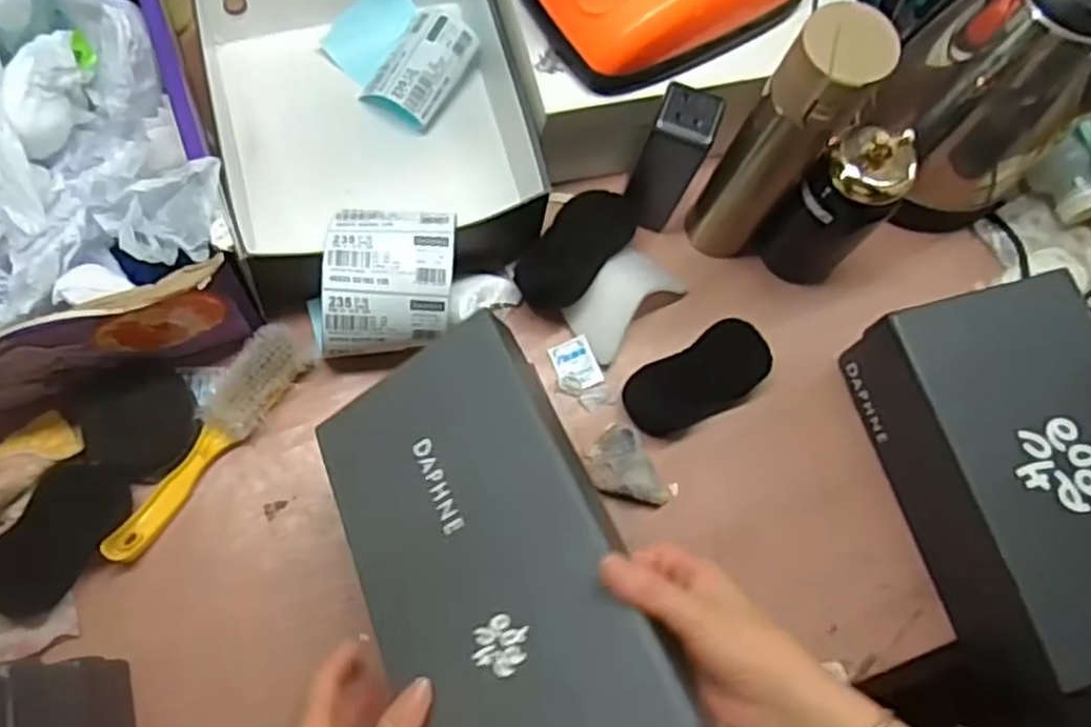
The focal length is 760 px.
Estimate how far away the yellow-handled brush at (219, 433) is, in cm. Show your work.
Edges: (293, 332), (105, 563)
Real span across the view ≈ 24.7 cm
Span in the image = sqrt((293 - 105)^2 + (563 - 332)^2) = 298 px
Distance from the camera = focal length * real span / span in the image = 760 * 24.7 / 298 = 63.0 cm
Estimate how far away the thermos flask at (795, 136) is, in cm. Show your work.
Edges: (877, 10), (691, 243)
Real span across the view ≈ 23.5 cm
Span in the image = sqrt((877 - 691)^2 + (243 - 10)^2) = 298 px
Distance from the camera = focal length * real span / span in the image = 760 * 23.5 / 298 = 59.9 cm
